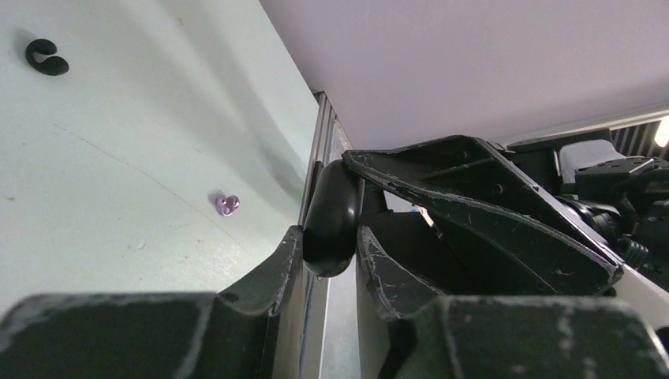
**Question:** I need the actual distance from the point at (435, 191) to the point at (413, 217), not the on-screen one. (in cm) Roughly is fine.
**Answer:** 6 cm

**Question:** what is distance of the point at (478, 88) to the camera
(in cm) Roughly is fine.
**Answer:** 78 cm

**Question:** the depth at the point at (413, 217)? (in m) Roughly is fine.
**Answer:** 0.22 m

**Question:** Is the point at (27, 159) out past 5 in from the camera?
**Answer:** Yes

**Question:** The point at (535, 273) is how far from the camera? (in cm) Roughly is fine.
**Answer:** 15 cm

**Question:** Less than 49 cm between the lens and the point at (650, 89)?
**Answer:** No

